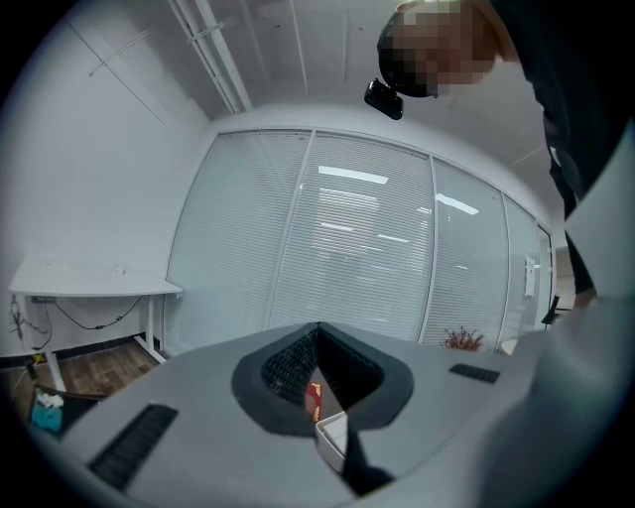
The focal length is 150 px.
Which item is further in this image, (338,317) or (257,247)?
(257,247)

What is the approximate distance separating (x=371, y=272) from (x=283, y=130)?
1.413 meters

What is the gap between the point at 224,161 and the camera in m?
1.129

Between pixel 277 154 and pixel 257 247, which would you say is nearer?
pixel 257 247

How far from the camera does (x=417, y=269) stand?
0.919m

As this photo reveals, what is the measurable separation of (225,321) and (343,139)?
1.734m

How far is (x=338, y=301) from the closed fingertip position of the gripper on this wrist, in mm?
867

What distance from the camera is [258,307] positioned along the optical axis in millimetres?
950

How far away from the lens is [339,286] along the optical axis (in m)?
0.937

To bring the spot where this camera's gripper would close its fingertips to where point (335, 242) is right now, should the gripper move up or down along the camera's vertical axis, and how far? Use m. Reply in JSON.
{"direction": "up", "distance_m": 0.111}

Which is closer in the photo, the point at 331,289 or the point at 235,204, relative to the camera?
the point at 331,289

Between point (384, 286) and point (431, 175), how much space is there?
1018 mm

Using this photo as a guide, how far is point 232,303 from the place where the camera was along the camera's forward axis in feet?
3.158

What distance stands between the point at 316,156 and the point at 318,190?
0.318 meters

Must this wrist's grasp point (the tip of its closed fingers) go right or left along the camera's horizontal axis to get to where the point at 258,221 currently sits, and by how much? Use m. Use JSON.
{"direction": "left", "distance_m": 0.435}

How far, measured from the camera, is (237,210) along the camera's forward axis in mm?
1050

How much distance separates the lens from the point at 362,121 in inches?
43.22

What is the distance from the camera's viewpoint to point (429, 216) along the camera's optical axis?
96.0 cm

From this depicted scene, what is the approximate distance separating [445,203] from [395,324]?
1.024 m

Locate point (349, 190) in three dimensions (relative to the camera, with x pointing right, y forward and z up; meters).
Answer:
(0.231, 1.018, 0.442)

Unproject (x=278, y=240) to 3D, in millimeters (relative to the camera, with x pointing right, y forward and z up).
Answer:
(-269, 1002, 74)

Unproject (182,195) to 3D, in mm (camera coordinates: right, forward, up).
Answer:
(-1250, 1053, 512)

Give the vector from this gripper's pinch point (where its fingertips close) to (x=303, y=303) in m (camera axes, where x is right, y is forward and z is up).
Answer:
(-0.102, 0.828, -0.283)

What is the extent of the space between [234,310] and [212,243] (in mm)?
537

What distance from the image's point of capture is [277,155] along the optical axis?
1.097m
